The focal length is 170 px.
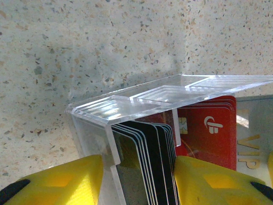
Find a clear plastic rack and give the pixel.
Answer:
(140,96)

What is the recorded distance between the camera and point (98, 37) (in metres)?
0.109

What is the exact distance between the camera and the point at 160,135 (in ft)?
0.260

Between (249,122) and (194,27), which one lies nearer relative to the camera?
(249,122)

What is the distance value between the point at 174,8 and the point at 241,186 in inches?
4.80

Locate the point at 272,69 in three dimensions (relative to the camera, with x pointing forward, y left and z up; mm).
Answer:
(189, -156, 37)

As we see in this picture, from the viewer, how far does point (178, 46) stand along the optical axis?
0.440 ft

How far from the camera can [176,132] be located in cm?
9.4

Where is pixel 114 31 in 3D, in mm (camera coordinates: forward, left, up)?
(112, 15, 48)

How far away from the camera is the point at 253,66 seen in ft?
0.575

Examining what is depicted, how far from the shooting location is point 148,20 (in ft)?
0.393

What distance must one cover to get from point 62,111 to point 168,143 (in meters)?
0.072

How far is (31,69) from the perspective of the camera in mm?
98

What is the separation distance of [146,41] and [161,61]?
0.065ft

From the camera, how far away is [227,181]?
6.7 cm

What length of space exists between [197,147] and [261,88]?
0.486 ft

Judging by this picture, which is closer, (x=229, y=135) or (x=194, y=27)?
(x=229, y=135)
